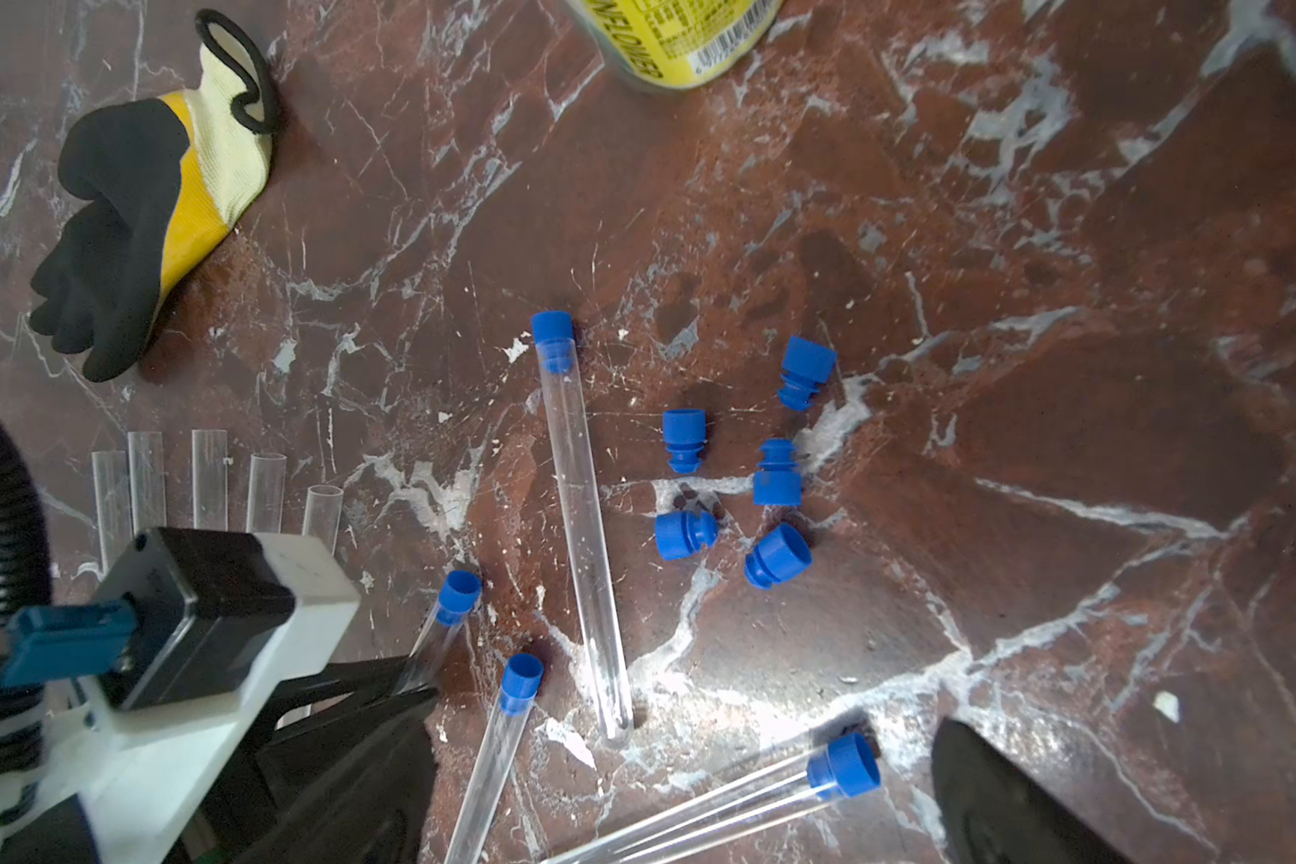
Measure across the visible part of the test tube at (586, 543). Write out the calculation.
True size ≈ 16.4 cm
Edges: (549, 311), (618, 742)
Size in the image = √((618 − 549)² + (742 − 311)²) = 436 px
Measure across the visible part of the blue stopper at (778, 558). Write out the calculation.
True size ≈ 2.3 cm
Edges: (750, 582), (803, 538)
Size in the image = √((803 − 750)² + (582 − 538)²) = 69 px
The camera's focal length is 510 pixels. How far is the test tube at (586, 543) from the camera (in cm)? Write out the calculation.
Depth = focal length × true size / size in the image = 510 × 16.4 / 436 = 19.2 cm
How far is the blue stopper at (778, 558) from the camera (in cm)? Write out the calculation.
Depth = focal length × true size / size in the image = 510 × 2.3 / 69 = 17.0 cm
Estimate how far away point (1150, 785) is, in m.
0.142
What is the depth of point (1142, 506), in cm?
14.0
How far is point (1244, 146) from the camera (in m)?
0.128
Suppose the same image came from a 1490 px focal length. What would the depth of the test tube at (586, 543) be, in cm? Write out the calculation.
Depth = focal length × true size / size in the image = 1490 × 16.4 / 436 = 56.0 cm
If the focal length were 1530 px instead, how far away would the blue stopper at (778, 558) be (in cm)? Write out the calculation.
Depth = focal length × true size / size in the image = 1530 × 2.3 / 69 = 51.0 cm
